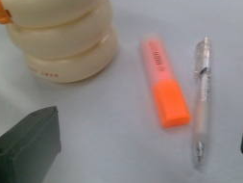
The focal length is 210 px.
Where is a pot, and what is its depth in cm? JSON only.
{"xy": [59, 32], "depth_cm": 16.9}
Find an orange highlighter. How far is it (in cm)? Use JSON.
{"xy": [165, 88], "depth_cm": 18.2}
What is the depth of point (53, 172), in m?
0.158
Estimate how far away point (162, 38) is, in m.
0.250
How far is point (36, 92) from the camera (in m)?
0.214
